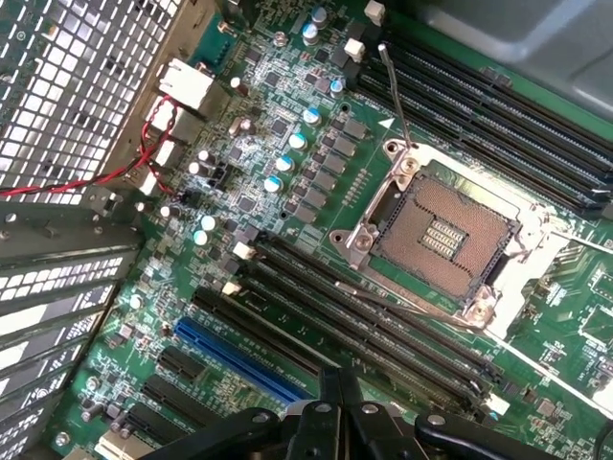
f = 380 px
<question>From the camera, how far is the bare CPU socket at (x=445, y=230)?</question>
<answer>7.9 in</answer>
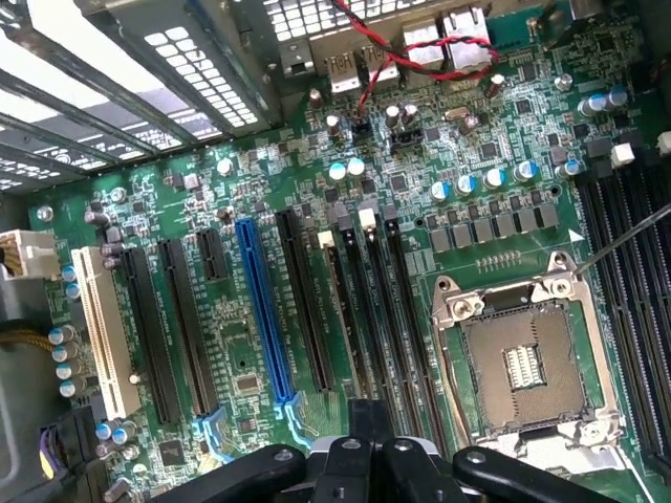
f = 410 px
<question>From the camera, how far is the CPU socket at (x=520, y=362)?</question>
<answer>7.9 in</answer>
